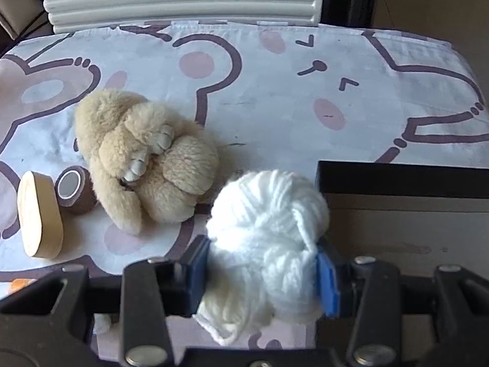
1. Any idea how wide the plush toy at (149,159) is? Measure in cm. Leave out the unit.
10.9
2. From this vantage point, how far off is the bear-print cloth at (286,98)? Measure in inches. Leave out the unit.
16.9
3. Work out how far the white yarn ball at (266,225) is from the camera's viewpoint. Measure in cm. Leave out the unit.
12.8
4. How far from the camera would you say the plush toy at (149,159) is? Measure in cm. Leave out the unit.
31.7
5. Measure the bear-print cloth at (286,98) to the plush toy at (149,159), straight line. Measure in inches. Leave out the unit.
7.0
